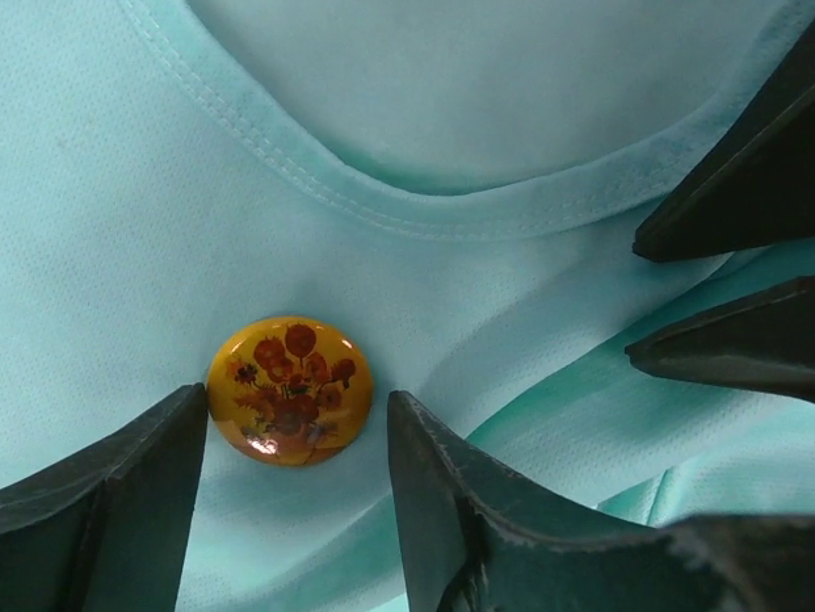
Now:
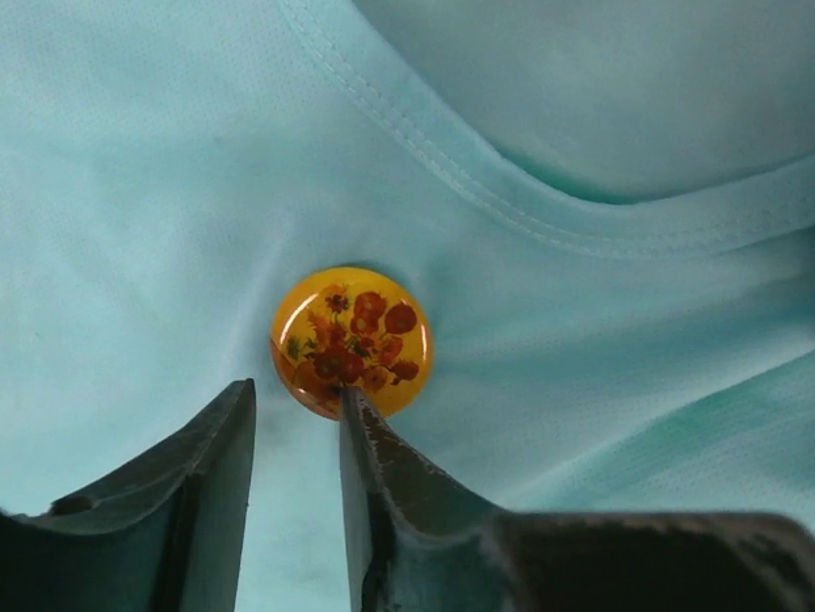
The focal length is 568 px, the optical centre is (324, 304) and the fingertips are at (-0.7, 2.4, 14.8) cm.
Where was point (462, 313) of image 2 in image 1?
[334, 310]
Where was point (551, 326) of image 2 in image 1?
[416, 314]
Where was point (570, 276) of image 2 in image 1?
[426, 265]
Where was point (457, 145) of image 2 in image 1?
[303, 153]
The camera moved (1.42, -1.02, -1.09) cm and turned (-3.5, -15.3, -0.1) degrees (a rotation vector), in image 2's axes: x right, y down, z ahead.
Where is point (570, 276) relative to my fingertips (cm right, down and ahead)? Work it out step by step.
In image 1: (426, 265)
Lens distortion: small
Without the rotation = (426, 265) rotated by (3.5, 15.3, 0.1) degrees = (596, 225)
Disparity in y = 225 − 276 = -51 px
Pixels from centre = 225 − 304 = -79 px
Depth = (focal length × move down − pixels from centre × move ahead) / disparity = (568 × (-1.02) − (-79) × (-1.09)) / (-51) = (-579.36 − 86.11) / (-51) = -665.47 / (-51) = 13.0 cm
Right of the camera = (x − centre x) × depth / focal length = (570 − 324) × 13.0 / 568 = 5.6 cm
Down from the camera = (y − centre y) × depth / focal length = (276 − 304) × 13.0 / 568 = -0.6 cm
Offset = (right, down, depth) − fingertips = (5.6, -0.6, 13.0) − (-0.7, 2.4, 14.8) = (6.3, -3.0, -1.8) cm
Would closing now pinch that exact spot? no
